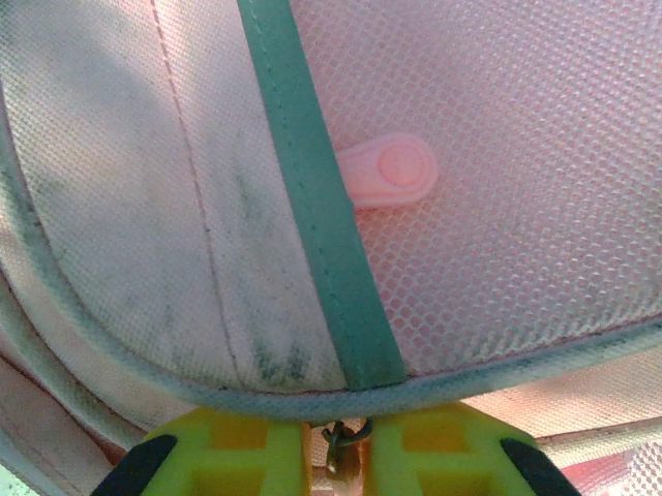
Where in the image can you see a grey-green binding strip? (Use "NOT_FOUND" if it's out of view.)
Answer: 310,207
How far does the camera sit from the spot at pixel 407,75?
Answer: 8.6 centimetres
